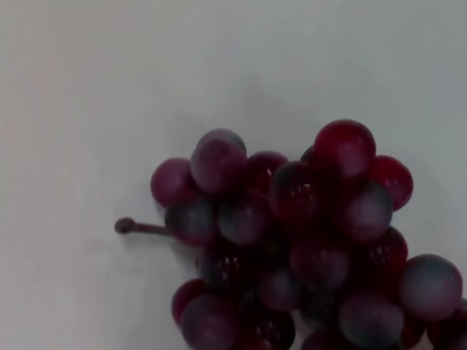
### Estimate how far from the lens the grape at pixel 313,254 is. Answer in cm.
It's about 18.1 centimetres away.

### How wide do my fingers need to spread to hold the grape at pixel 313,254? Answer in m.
Probably around 0.018 metres.

